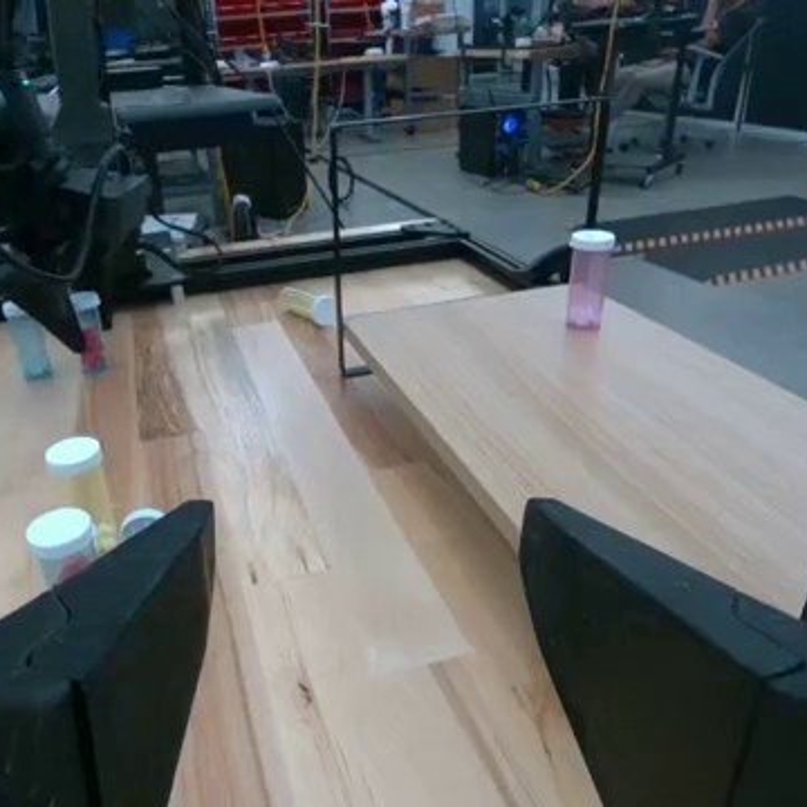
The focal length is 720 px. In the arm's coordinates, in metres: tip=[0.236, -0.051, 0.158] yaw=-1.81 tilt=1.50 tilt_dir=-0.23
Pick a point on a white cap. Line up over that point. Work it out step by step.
White cap: at (75, 456)
Spot straight below the gripper: below the image
Gap right in the image ≈ -0.131 m
Gap up in the image ≈ 0.215 m
Image right, in the arm's axes = (cos(yaw), sin(yaw)) = (cos(-1.81), sin(-1.81)) = (-0.237, -0.972)
Image up, in the arm's axes = (-sin(yaw), cos(yaw)) = (0.972, -0.237)
Move = gap right × image right + gap up × image up = -0.131 × (-0.237, -0.972) + 0.215 × (0.972, -0.237) = (0.240, 0.076) m
New position = tip + move = (0.236, -0.051) + (0.240, 0.076) = (0.476, 0.025) m
Distance to move = √(0.240² + 0.076²) = 0.252 m
Lined up before moving (within 0.02 m)? 0.252 ≥ 0.02, so no
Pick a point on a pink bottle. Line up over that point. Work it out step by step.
Pink bottle: at (592, 243)
Spot straight below the gripper: below the image
Gap right in the image ≈ 0.168 m
Gap up in the image ≈ 0.370 m
Image right, in the arm's axes = (cos(yaw), sin(yaw)) = (cos(-1.81), sin(-1.81)) = (-0.237, -0.972)
Image up, in the arm's axes = (-sin(yaw), cos(yaw)) = (0.972, -0.237)
Move = gap right × image right + gap up × image up = 0.168 × (-0.237, -0.972) + 0.370 × (0.972, -0.237) = (0.320, -0.251) m
New position = tip + move = (0.236, -0.051) + (0.320, -0.251) = (0.556, -0.302) m
Distance to move = √(0.320² + (-0.251)²) = 0.407 m
Lined up before moving (within 0.02 m)? 0.407 ≥ 0.02, so no
